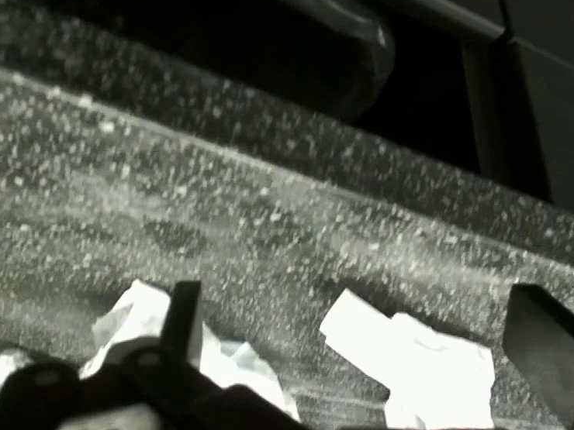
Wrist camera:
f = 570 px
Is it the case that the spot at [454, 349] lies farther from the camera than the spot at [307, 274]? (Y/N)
Y.
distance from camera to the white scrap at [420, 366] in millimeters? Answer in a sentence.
It's 354 millimeters away.
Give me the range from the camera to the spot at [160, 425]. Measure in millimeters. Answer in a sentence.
That's 104 millimeters.
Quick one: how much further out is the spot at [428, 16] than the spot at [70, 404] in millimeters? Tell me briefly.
Roughly 261 millimeters.
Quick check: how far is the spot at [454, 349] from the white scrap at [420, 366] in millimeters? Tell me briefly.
Around 23 millimeters, point to point.
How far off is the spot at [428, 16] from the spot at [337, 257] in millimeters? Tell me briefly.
About 182 millimeters apart.
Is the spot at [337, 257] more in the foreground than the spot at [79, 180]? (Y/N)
N.
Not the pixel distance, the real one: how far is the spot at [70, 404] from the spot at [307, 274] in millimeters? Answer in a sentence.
My estimate is 189 millimeters.
